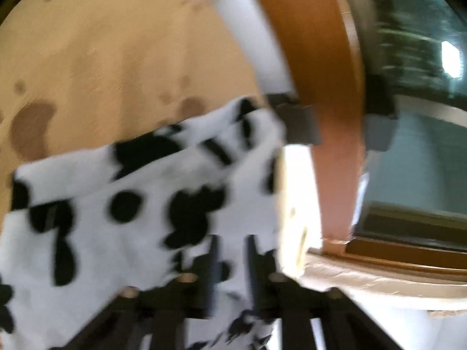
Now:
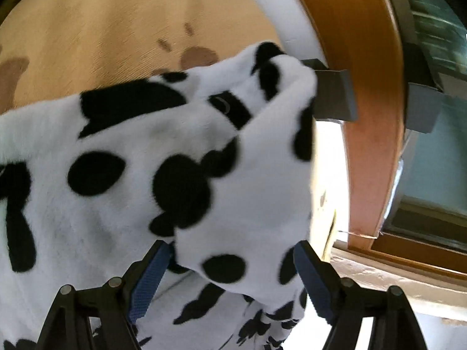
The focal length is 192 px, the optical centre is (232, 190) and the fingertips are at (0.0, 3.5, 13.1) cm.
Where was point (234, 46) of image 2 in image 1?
[220, 89]
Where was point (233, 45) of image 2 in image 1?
[219, 89]
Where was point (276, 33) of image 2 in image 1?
[253, 72]
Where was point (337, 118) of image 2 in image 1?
[305, 143]
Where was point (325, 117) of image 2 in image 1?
[294, 143]
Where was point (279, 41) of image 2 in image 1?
[256, 81]
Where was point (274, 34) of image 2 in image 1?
[251, 73]
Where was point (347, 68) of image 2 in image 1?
[312, 103]
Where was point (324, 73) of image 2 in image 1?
[292, 110]
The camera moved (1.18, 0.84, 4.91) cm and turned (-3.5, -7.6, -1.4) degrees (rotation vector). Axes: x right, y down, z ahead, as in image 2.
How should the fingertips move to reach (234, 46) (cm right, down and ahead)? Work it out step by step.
Same point in image 1: (220, 89)
Lens distortion: too large to triangulate
Depth by eye ≈ 14.0 cm
Right of the camera ≈ 0.1 cm
Down from the camera ≈ -13.4 cm
Offset = (right, down, depth) - fingertips = (0.1, -13.4, 14.0) - (0.0, 3.5, 13.1) = (0.1, -16.9, 0.9) cm
Would closing now pinch that exact spot? no
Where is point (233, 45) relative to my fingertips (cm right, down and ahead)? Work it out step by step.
Same point in image 1: (219, 89)
Lens distortion: too large to triangulate
Depth by eye ≈ 13.9 cm
Right of the camera ≈ 0.0 cm
Down from the camera ≈ -13.4 cm
Offset = (right, down, depth) - fingertips = (0.0, -13.4, 13.9) - (0.0, 3.5, 13.1) = (0.0, -16.9, 0.8) cm
Would closing now pinch that exact spot? no
